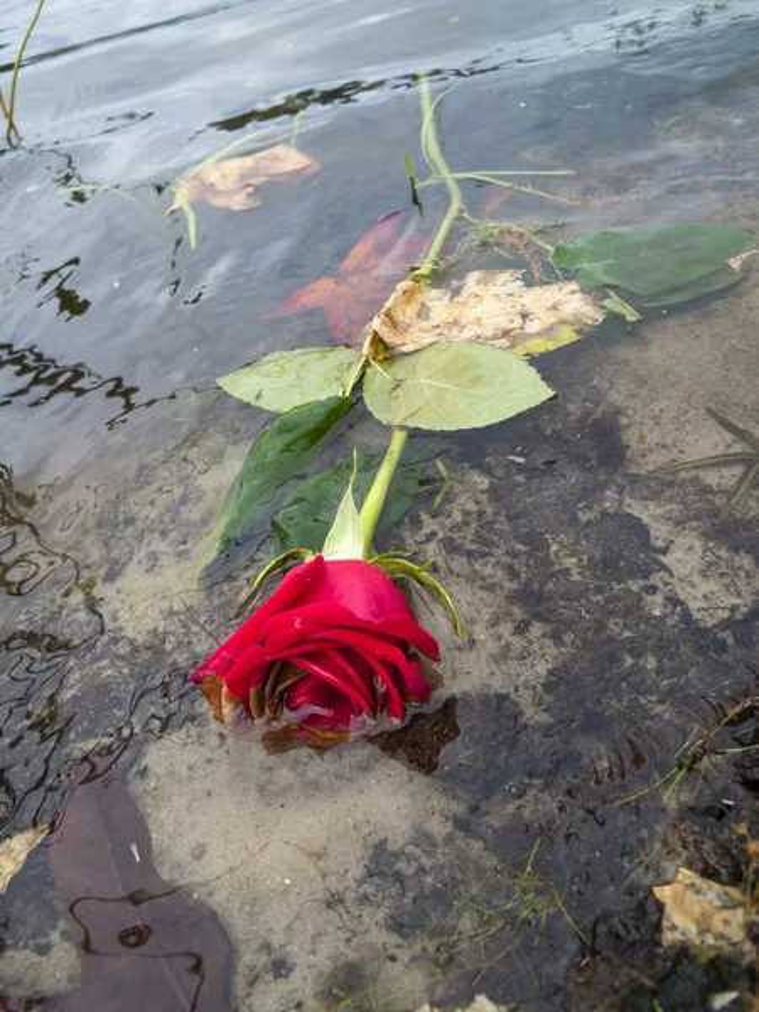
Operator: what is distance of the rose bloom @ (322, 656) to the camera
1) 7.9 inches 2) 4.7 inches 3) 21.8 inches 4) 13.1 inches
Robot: 4) 13.1 inches
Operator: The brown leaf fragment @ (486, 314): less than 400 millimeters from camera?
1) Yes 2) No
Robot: 2) No
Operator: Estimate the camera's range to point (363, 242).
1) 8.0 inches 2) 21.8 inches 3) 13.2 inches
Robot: 2) 21.8 inches
